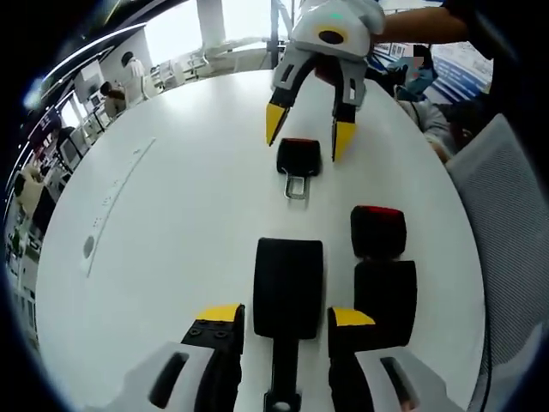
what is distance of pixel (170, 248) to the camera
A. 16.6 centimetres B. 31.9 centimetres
A
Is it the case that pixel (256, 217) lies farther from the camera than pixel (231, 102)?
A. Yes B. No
B
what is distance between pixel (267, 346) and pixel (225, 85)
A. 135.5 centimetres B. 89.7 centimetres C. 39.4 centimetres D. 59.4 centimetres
D
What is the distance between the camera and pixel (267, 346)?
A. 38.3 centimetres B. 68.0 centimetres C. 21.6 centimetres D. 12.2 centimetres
D
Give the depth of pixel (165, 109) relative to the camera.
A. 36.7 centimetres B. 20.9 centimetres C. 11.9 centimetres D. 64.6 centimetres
A
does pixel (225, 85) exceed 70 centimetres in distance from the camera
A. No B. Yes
A
